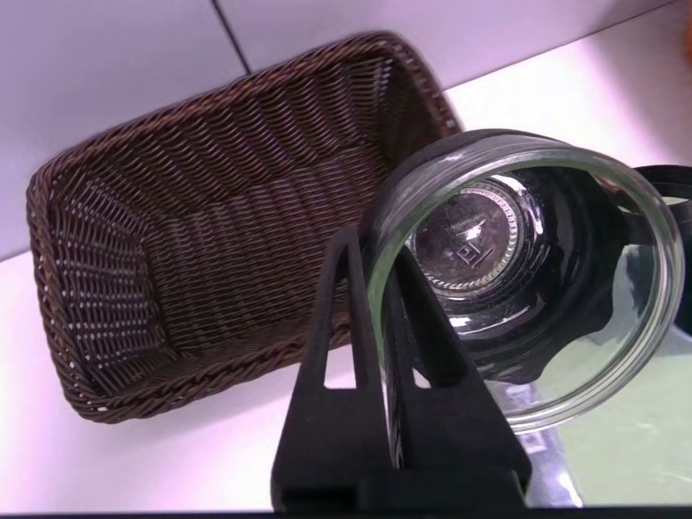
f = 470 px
Query: Distance, pixel <24, 246> to pixel <318, 43>? Give it in centimetres. A rough figure will do. Number only.
Result: 34
Query: Pixel <128, 22> or pixel <95, 241>, which one's closer?
Result: pixel <128, 22>
Query: Work out whether pixel <96, 262> or pixel <24, 246> is the more distant one.
Result: pixel <24, 246>
Query: How far back from the lens is pixel <191, 158>? Give it in centimetres. A rough figure will do. Number only.
Result: 36
Query: Range to pixel <318, 43>? Give it in centimetres. A rough figure will do. Number only.
Result: 33
Query: Quick check: how far is pixel <128, 22> from pixel <191, 158>? Give it in centimetres. A rough figure will do. Number only.
Result: 11
